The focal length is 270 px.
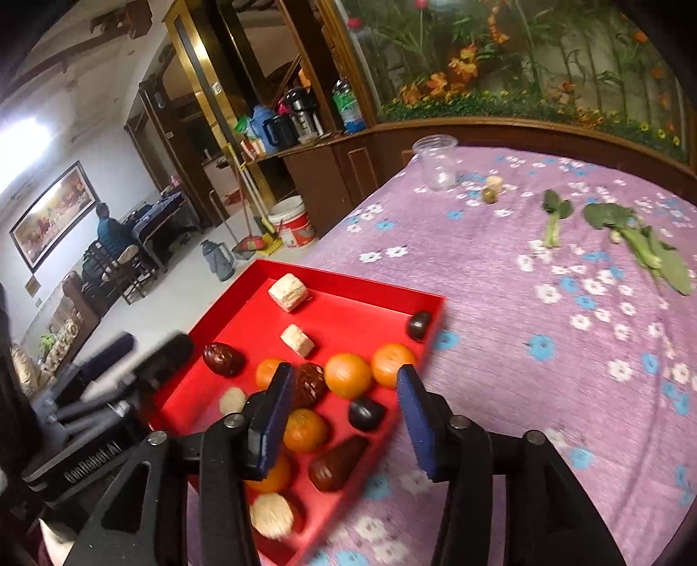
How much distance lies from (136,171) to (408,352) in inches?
203.59

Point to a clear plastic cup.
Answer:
[435, 161]

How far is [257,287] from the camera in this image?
331 mm

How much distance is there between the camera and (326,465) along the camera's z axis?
0.144 meters

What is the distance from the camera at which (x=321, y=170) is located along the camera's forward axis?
1.431 meters

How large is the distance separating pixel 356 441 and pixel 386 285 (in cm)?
13.2

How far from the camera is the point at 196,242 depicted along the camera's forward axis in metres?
3.157

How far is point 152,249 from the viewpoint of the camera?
277.9cm

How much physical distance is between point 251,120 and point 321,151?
1.969 feet

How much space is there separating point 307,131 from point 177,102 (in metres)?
3.539

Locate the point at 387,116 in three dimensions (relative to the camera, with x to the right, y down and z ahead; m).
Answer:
(0.230, -0.980, 1.164)

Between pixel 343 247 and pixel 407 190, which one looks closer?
pixel 343 247

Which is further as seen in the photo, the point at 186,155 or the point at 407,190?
the point at 186,155

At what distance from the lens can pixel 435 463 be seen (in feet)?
0.209

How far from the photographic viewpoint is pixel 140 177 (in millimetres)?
3229

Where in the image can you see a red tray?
[348,274]

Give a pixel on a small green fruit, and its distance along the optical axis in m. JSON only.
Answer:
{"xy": [489, 194], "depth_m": 0.332}

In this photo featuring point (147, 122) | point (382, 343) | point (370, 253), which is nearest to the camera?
point (382, 343)

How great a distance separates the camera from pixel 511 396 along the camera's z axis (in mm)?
160

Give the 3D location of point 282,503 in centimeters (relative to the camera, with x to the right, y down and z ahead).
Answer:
(-4.0, 13.3, 13.5)
